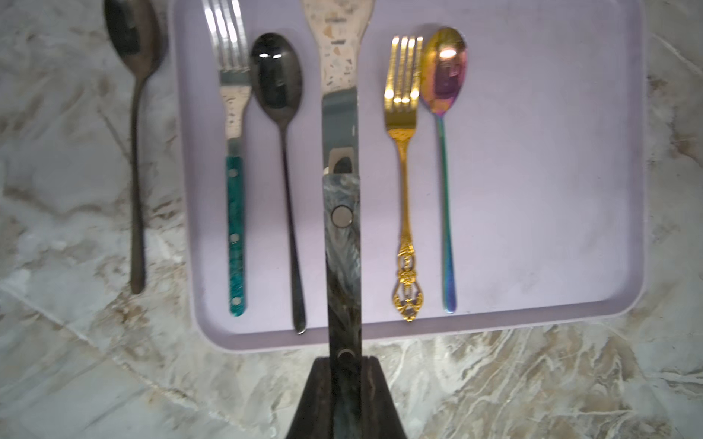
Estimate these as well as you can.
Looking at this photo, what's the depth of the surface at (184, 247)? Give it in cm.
19.6cm
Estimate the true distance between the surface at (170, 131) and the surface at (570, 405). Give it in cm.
41.0cm
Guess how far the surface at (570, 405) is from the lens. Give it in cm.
22.6cm
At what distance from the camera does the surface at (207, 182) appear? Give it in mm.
195mm
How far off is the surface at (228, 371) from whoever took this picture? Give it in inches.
7.8in
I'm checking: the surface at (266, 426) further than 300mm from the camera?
nope
